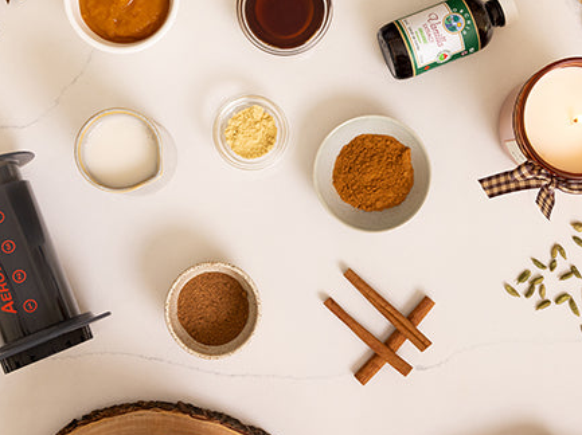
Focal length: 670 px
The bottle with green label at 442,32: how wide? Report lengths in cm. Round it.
4 cm
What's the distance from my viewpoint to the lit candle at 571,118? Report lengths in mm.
455 mm
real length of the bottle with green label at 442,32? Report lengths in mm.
96 mm
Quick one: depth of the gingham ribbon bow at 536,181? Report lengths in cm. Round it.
47 cm
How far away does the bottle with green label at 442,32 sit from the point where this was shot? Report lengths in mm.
464 mm
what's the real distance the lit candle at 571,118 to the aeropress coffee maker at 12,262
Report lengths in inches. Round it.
15 in
